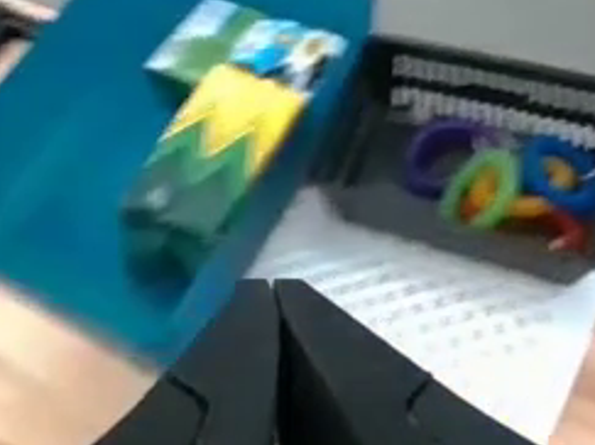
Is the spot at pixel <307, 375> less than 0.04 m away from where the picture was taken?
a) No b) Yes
a

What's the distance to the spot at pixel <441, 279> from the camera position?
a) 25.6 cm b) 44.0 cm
b

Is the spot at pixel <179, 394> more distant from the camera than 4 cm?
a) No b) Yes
b

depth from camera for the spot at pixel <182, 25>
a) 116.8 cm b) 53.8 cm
b

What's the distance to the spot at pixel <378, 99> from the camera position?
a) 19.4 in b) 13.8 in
a

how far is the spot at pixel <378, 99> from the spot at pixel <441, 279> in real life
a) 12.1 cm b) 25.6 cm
a

